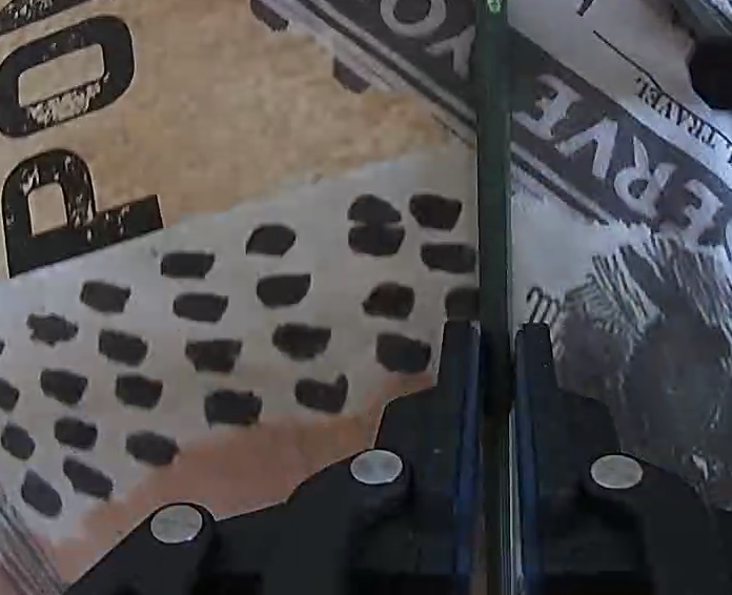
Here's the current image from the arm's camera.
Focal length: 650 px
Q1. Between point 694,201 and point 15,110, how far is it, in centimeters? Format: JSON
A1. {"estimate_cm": 16.3}

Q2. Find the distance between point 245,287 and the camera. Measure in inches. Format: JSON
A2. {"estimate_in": 5.2}

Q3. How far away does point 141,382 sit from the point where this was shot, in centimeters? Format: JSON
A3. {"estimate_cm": 12.9}

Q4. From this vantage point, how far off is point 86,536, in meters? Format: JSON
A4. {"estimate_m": 0.125}

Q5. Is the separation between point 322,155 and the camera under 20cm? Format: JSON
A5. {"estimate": true}

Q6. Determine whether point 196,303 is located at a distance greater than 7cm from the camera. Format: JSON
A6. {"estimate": true}

